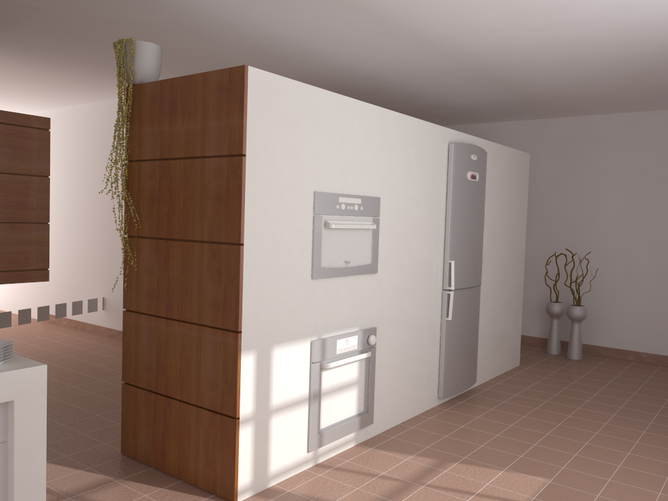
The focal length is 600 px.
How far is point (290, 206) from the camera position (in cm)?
296

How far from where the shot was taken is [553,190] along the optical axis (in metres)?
6.49

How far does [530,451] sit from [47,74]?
190 inches

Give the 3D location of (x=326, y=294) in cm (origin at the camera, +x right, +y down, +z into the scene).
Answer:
(-4, 24, 324)

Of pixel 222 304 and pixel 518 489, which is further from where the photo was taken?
pixel 518 489

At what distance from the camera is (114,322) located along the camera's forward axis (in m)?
6.32

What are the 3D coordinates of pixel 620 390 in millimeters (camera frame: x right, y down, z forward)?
(2355, 1150, 4920)

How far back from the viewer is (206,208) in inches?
112

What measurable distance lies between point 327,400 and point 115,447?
4.06 ft

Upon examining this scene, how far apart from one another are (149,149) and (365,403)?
1892 millimetres

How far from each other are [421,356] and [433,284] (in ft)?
1.67

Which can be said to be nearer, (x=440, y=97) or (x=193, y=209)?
(x=193, y=209)

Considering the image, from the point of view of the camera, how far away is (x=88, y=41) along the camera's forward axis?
4162mm

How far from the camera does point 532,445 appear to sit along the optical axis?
11.9 feet

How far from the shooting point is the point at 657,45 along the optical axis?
3806mm

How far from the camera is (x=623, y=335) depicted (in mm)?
6096

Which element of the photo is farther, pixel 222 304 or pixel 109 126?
pixel 109 126

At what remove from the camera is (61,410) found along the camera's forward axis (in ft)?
13.1

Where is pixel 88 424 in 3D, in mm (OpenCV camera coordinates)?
(-1526, 1086, 3749)

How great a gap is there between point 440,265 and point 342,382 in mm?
1310

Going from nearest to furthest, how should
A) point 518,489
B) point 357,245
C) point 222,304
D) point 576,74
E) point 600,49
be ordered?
point 222,304, point 518,489, point 357,245, point 600,49, point 576,74

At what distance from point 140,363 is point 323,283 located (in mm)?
1060

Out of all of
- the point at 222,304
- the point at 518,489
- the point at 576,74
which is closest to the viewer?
the point at 222,304
